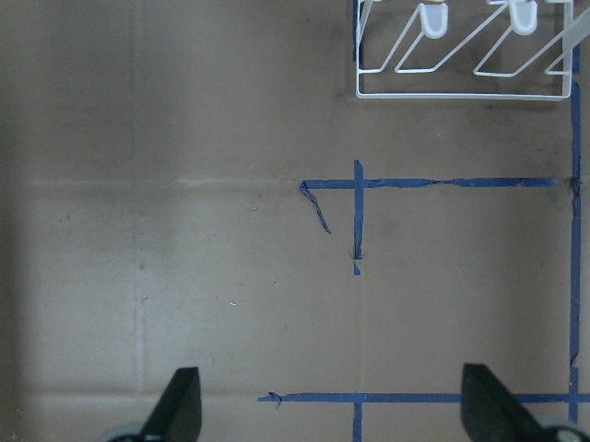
camera to the surface at [289, 248] distance pls
Options: 3775mm | 1899mm | 481mm | 955mm

481mm

If you measured straight from the rack at [461, 69] to the surface at [41, 187] with a ruler, what would you get?
Options: 488mm | 733mm

488mm

Guess how far the rack at [461, 69] is from the lens.
Options: 471mm | 327mm | 978mm | 678mm

471mm

